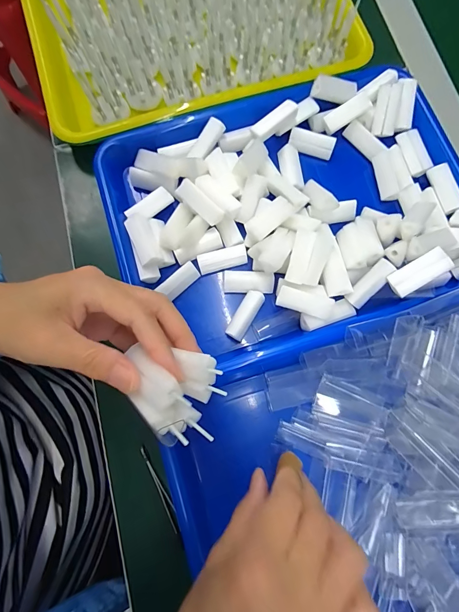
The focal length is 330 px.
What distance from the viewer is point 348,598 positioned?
7.01 inches

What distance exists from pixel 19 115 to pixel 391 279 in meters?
1.298

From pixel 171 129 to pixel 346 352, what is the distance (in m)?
0.268

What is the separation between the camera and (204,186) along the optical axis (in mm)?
298

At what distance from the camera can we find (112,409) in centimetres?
29.0

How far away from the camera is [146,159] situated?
1.053ft

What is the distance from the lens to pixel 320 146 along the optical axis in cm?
33.7

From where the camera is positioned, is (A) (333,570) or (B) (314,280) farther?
(B) (314,280)

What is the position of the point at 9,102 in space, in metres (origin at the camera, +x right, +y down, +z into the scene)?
(-0.701, -0.646, 1.060)

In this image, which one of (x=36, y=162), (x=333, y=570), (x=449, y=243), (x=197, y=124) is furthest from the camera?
(x=36, y=162)

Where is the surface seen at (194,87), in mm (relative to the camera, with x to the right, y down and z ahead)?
(-36, -221, 338)

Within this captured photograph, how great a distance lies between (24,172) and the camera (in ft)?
3.696

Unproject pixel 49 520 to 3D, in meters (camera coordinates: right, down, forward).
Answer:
(-0.158, 0.188, 0.293)

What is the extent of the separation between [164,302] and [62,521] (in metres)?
0.234

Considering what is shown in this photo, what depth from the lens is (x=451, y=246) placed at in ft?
0.946

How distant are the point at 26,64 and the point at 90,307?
3.918 ft

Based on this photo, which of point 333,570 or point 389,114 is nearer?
point 333,570

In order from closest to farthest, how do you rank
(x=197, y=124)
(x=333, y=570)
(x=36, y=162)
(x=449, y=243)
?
(x=333, y=570), (x=449, y=243), (x=197, y=124), (x=36, y=162)

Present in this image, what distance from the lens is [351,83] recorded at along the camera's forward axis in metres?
0.334

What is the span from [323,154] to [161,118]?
0.166 metres

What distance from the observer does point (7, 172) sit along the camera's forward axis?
3.661 ft

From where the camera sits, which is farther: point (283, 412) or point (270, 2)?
point (270, 2)

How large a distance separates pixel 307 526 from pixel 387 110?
368 millimetres
